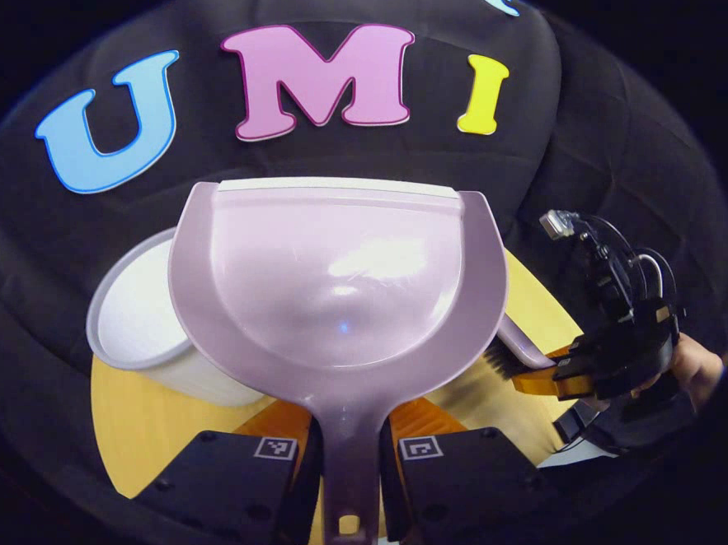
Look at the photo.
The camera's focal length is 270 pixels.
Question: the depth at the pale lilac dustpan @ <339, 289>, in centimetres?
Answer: About 15.7 cm.

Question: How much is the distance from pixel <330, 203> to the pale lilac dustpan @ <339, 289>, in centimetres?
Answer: About 6.0 cm.

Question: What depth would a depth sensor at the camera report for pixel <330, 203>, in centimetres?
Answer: About 15.6 cm.

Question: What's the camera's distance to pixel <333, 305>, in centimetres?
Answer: About 15.3 cm.

